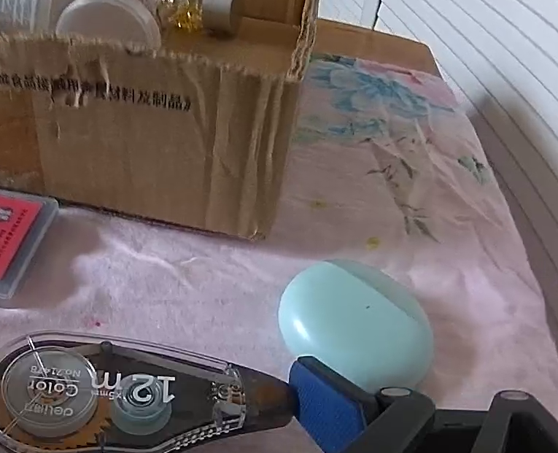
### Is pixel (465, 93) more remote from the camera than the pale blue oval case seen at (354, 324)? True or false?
true

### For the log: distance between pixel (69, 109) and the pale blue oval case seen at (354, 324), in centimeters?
12.8

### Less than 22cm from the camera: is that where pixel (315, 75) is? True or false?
false

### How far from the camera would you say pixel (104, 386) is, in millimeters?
120

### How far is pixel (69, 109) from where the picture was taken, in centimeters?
18.8

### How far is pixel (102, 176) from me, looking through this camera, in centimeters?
20.7

